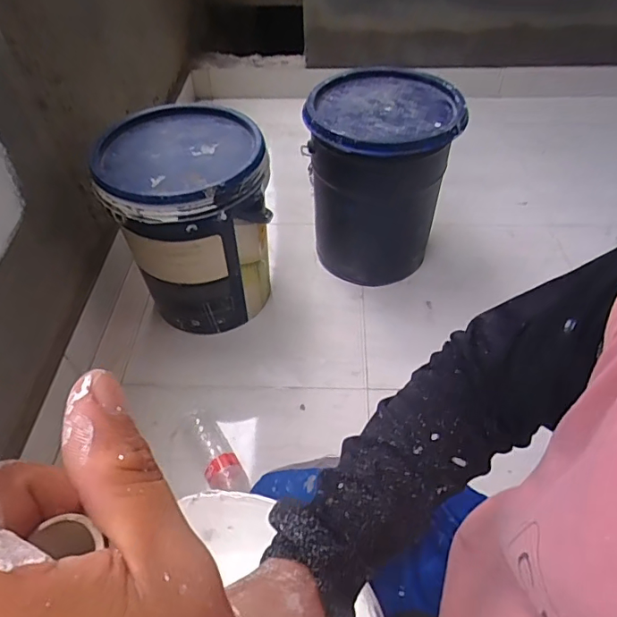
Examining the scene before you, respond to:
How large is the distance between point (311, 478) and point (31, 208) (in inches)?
25.85

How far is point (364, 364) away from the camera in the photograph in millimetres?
1013

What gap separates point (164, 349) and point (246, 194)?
1.269 feet

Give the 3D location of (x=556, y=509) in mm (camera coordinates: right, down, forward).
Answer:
(139, 112, 279)

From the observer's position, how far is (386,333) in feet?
3.506

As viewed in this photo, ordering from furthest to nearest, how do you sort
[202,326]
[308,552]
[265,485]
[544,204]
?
[544,204], [202,326], [265,485], [308,552]

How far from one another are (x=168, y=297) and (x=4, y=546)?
0.925 meters

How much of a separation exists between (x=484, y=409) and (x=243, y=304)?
29.37 inches

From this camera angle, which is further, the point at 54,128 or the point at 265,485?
the point at 54,128

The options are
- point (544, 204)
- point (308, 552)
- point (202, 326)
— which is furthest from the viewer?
point (544, 204)

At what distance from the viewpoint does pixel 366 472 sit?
1.103ft

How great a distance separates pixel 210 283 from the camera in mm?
958

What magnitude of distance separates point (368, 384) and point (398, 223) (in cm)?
32.9

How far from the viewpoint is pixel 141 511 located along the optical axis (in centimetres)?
12.7

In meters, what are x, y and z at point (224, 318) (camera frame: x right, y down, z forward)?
(-0.177, 0.022, 1.057)

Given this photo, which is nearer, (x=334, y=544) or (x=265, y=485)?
(x=334, y=544)

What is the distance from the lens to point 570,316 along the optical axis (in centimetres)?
30.5

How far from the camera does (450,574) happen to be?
1.459 feet

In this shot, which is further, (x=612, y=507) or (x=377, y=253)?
(x=377, y=253)

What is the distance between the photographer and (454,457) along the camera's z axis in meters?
0.366

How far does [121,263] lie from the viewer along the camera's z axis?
42.97 inches

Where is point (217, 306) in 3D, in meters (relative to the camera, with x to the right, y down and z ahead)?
(-0.186, -0.005, 1.020)

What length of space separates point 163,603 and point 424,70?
157.1 cm
